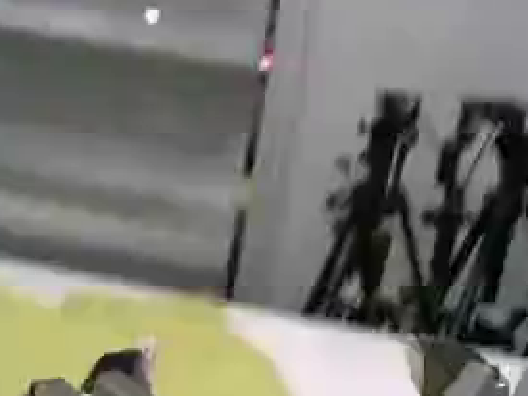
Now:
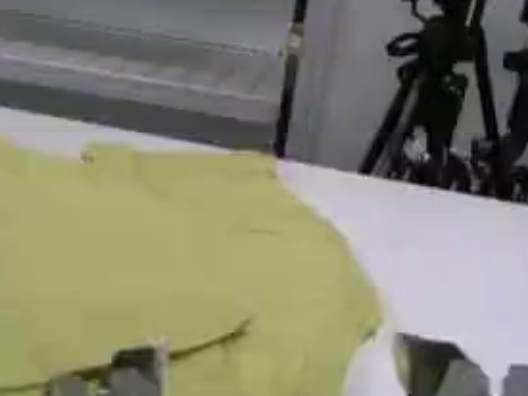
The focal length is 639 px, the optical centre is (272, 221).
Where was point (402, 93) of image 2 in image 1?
[337, 243]
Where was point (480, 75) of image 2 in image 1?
[404, 229]
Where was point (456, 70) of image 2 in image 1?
[382, 225]
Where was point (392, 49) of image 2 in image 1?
[329, 204]
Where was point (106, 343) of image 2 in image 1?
out of view
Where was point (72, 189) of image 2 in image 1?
[57, 327]
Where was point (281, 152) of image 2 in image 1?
[230, 295]
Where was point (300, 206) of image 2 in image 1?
[240, 342]
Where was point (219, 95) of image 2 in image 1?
[176, 243]
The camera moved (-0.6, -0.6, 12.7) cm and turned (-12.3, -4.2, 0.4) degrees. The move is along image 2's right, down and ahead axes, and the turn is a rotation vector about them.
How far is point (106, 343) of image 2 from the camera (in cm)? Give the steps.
Same point in image 1: out of view, so can't triangulate
Depth by eye ≈ 28.5 cm
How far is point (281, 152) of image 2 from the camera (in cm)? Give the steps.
Same point in image 1: (230, 295)
Lens distortion: small
With the camera's turn undone = (230, 295) rotated by (12.3, 4.2, -0.4) degrees = (277, 157)
Disparity in y = 157 − 152 = 5 px, too small to triangulate
Depth by eye ≈ 93.6 cm
